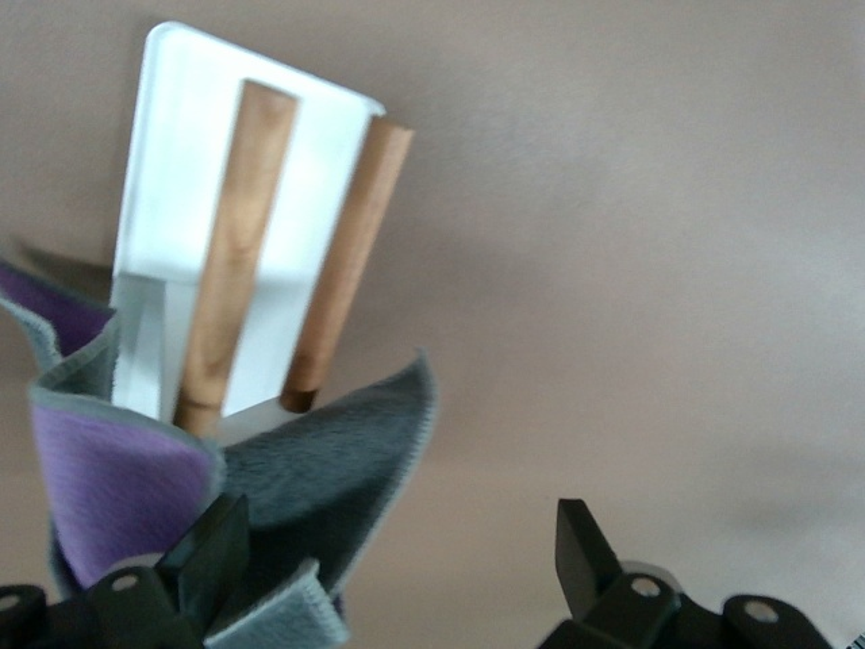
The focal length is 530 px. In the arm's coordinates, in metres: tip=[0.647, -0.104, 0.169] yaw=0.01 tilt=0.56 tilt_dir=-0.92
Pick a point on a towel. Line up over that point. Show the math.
Towel: pixel (325, 480)
Where the gripper would land: (311, 298)
Gap right in the picture ≈ -0.018 m (as if seen from straight overhead; perspective puts the point's pixel right of the landing spot)
Gap up in the picture ≈ -0.021 m
Picture right, in the arm's axes = (cos(yaw), sin(yaw)) = (cos(0.01), sin(0.01)) = (1.000, 0.010)
Picture up, in the arm's axes = (-sin(yaw), cos(yaw)) = (-0.010, 1.000)
Move = gap right × picture right + gap up × picture up = -0.018 × (1.000, 0.010) + (-0.021) × (-0.010, 1.000) = (-0.018, -0.021) m
Goal = tip + move = (0.647, -0.104) + (-0.018, -0.021) = (0.629, -0.125) m
Length of the move = √((-0.018)² + (-0.021)²) = 0.028 m
Lined up already (within 0.02 m)? 0.028 ≥ 0.02, so no
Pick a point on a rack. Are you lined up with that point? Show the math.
Rack: pixel (184, 203)
Where the gripper would land: (311, 298)
Gap right in the picture ≈ -0.053 m
Gap up in the picture ≈ 0.065 m
Picture right, in the arm's axes = (cos(yaw), sin(yaw)) = (cos(0.01), sin(0.01)) = (1.000, 0.010)
Picture up, in the arm's axes = (-sin(yaw), cos(yaw)) = (-0.010, 1.000)
Move = gap right × picture right + gap up × picture up = -0.053 × (1.000, 0.010) + 0.065 × (-0.010, 1.000) = (-0.054, 0.064) m
Goal = tip + move = (0.647, -0.104) + (-0.054, 0.064) = (0.593, -0.040) m
Length of the move = √((-0.054)² + 0.064²) = 0.084 m
Lined up (within 0.02 m)? 0.084 ≥ 0.02, so no
